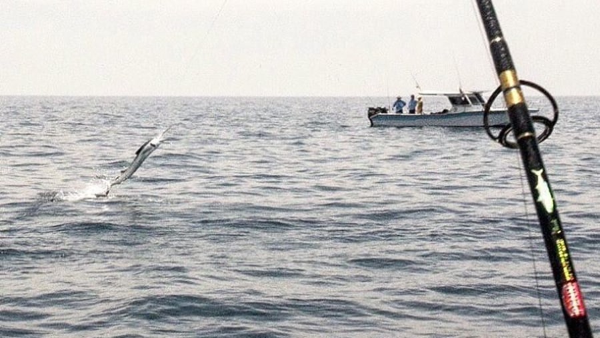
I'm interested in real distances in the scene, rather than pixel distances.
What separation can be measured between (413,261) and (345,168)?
16942mm

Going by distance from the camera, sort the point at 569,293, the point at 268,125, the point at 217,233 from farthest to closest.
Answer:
the point at 268,125 → the point at 217,233 → the point at 569,293

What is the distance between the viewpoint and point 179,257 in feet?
43.3

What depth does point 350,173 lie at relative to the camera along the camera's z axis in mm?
27953

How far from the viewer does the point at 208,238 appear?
1495 cm

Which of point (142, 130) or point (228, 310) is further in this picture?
point (142, 130)

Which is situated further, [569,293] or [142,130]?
[142,130]

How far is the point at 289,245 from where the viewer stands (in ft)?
47.1

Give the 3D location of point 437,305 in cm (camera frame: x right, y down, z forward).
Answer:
(177, 175, 1042)

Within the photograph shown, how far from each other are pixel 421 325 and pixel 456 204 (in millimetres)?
10436

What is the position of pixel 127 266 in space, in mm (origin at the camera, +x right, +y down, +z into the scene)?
(-2667, 1507, 12562)

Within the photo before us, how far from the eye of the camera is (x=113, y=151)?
38.2 metres

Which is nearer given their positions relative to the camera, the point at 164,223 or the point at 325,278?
the point at 325,278

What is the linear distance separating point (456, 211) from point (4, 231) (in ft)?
31.6

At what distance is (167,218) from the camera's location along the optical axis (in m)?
17.3

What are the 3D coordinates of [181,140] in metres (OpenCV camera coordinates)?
(-6.99, -1.69, 47.94)

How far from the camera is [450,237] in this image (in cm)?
1505

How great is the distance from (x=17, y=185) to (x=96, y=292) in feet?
44.3

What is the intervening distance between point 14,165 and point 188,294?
20310mm

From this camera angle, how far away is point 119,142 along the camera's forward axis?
1788 inches

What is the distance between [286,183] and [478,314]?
14758 millimetres

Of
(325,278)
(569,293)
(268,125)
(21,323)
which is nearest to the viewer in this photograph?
(569,293)

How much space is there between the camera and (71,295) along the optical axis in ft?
35.1
